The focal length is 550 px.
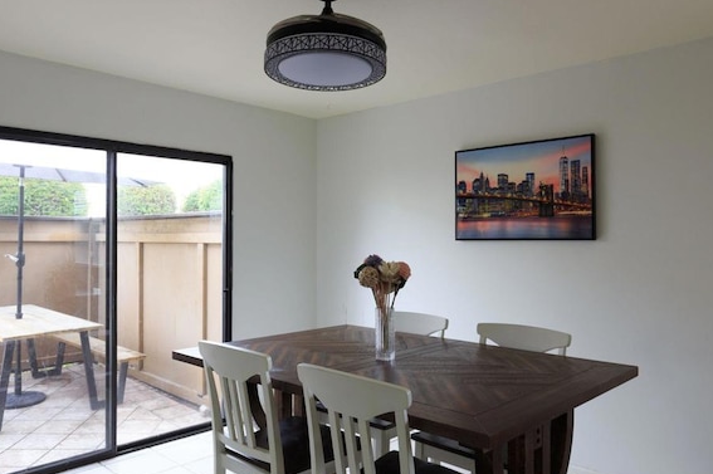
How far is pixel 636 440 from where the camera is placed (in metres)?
2.94

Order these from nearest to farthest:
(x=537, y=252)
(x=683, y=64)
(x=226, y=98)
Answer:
(x=683, y=64) → (x=537, y=252) → (x=226, y=98)

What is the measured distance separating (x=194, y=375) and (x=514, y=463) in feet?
8.88

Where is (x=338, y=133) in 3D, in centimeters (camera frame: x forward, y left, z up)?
(447, 15, 84)

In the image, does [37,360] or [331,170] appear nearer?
[37,360]

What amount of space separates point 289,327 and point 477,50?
2539 millimetres

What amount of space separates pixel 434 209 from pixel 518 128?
786 millimetres

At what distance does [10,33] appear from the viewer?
8.75ft

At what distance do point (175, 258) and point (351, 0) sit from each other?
2251mm

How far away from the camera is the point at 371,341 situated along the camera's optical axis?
270 cm

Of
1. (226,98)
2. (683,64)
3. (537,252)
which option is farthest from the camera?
(226,98)

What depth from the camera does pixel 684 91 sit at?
2.80 metres

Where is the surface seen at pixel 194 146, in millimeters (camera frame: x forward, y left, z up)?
(3771, 1126, 628)

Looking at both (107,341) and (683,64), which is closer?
(683,64)

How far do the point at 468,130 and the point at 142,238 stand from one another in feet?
7.47

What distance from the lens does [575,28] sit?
8.55 feet

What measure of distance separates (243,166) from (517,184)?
197 cm

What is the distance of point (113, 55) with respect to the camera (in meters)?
3.00

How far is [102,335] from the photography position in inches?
133

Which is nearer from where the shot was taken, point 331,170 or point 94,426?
point 94,426

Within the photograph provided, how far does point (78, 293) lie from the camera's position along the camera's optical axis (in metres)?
3.32

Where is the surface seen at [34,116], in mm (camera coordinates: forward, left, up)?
(3046, 1814, 680)

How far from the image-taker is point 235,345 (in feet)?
8.70
